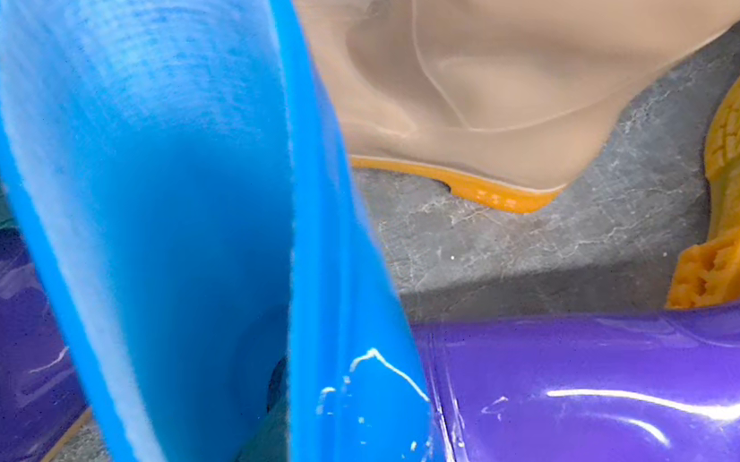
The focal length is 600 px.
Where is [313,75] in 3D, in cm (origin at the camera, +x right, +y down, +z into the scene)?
(-0.8, -2.0, 8.6)

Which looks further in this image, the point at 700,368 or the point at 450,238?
the point at 450,238

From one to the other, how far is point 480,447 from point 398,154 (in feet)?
0.526

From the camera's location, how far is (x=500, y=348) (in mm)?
292

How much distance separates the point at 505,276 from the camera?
36.6cm

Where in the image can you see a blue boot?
(160, 131)

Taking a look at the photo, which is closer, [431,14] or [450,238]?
[431,14]

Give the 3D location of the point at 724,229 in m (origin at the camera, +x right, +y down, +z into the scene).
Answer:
(0.207, 0.002, 0.365)

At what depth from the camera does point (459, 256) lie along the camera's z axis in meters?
0.367

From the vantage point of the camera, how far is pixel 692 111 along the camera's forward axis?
0.437 m

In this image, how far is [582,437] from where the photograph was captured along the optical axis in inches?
10.93

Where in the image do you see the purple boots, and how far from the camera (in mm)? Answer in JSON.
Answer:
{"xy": [701, 430], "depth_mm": 270}

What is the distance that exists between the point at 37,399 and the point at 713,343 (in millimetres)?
306

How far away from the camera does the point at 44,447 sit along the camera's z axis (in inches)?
10.35

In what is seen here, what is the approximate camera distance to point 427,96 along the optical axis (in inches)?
12.65

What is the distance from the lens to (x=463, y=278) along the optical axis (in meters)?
0.361

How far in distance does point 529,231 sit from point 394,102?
0.381 feet

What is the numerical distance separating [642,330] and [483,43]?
0.144 metres
